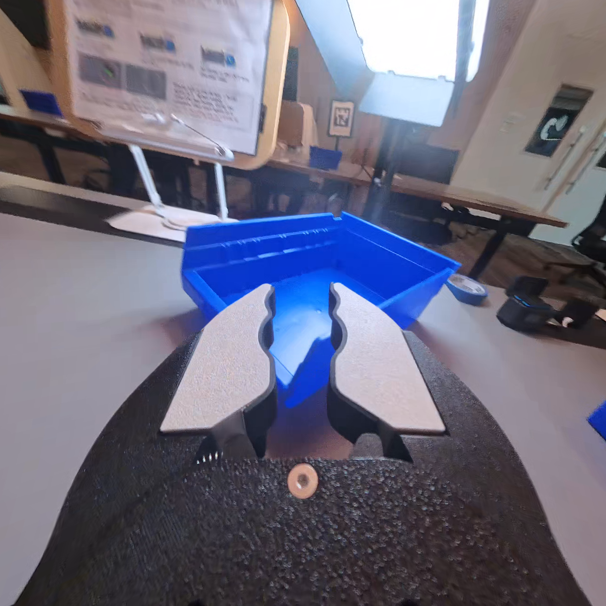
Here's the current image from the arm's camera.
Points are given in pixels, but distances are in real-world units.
A straight line from the point at (478, 20) to the point at (271, 200) would be 213.9 cm long.
The range from the camera to the point at (271, 200) is 233.7 cm.
Checking the point at (168, 593) against the point at (200, 351), the farther from the camera turns out to be the point at (200, 351).
Between the point at (368, 537) and the point at (478, 20), the nearer to the camera turns out to be the point at (368, 537).
